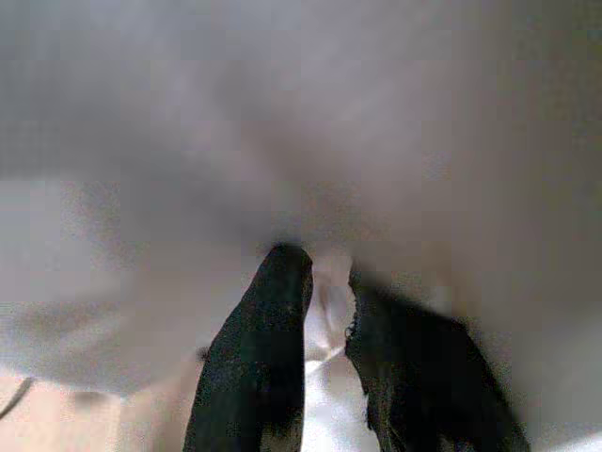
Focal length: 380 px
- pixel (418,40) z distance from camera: 7.5 centimeters
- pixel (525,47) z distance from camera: 6.8 centimeters
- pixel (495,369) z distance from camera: 6.6 centimeters
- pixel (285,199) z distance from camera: 7.3 centimeters
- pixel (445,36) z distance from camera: 7.4 centimeters
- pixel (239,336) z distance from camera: 6.3 centimeters
